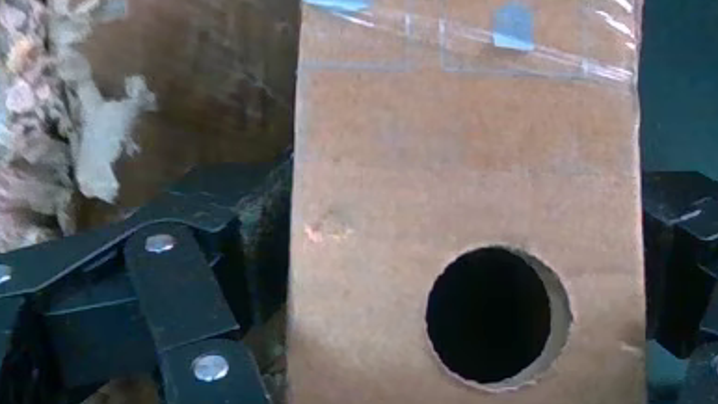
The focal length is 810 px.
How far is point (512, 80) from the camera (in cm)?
12.3
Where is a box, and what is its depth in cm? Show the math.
Location: (413, 205)
Edge pixels: (297, 115), (637, 116)
Apparent size = sqrt((637 - 297)^2 + (116 - 115)^2) = 340 px
Physical size ≈ 5.2 cm
Distance = focal length * physical size / apparent size = 810 * 5.2 / 340 = 12.4 cm
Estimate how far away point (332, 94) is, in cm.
12.4
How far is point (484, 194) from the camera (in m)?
0.122
